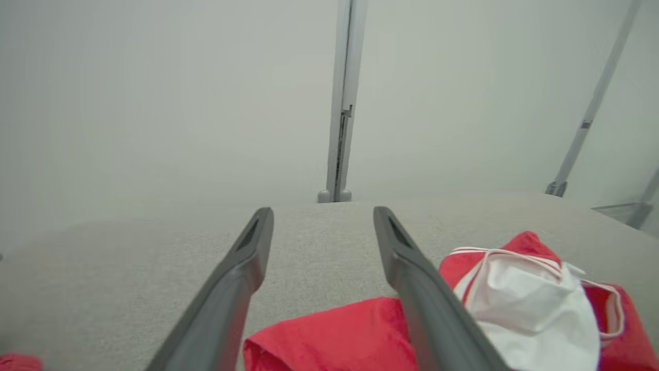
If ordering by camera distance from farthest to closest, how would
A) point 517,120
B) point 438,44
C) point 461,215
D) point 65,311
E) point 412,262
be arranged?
point 517,120, point 438,44, point 461,215, point 65,311, point 412,262

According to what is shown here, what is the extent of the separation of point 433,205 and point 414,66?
43.3 cm

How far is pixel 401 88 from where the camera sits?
0.725 meters

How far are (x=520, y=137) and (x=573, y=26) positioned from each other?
1.244 ft

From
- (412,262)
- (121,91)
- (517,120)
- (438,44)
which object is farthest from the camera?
(517,120)

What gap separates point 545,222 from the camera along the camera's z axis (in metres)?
0.448

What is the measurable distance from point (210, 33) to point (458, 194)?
36.86 inches

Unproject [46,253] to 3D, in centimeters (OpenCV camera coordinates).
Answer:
(-36.5, 10.0, 30.8)

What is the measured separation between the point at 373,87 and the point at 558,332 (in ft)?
2.123

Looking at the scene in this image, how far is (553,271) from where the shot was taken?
16.4cm

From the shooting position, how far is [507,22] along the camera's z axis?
71.5 centimetres

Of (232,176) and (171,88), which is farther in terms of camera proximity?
(232,176)

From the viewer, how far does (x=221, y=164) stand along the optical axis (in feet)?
2.273

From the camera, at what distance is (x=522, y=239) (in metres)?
0.217

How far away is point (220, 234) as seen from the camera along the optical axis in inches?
13.98

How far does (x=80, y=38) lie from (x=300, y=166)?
22.27 inches

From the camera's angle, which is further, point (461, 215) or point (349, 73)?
point (349, 73)

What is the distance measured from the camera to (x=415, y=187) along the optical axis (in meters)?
0.895

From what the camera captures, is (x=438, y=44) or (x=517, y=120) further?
(x=517, y=120)

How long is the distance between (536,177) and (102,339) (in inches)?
52.99

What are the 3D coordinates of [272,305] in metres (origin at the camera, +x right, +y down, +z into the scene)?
(-0.055, 0.125, 0.244)

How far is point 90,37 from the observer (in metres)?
0.509

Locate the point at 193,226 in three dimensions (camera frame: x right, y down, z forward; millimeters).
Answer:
(-198, 75, 370)
